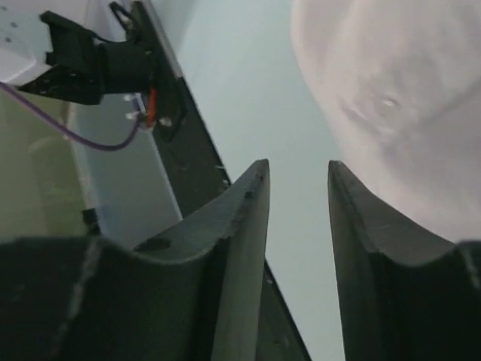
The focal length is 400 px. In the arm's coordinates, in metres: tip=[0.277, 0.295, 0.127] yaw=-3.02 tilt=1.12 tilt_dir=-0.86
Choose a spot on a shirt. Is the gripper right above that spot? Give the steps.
Shirt: at (461, 27)
Going straight down, the gripper lands at: (423, 150)
Offset right in the picture ≈ 0.019 m
Offset up in the picture ≈ 0.059 m
Picture right, in the arm's axes = (cos(yaw), sin(yaw)) = (cos(-3.02), sin(-3.02)) = (-0.993, -0.121)
Picture up, in the arm's axes = (-sin(yaw), cos(yaw)) = (0.121, -0.993)
Move = offset right × picture right + offset up × picture up = 0.019 × (-0.993, -0.121) + 0.059 × (0.121, -0.993) = (-0.012, -0.061) m
Goal = tip + move = (0.277, 0.295) + (-0.012, -0.061) = (0.265, 0.234) m
Length of the move = √((-0.012)² + (-0.061)²) = 0.062 m
Lined up (within 0.02 m)? 0.062 ≥ 0.02, so no
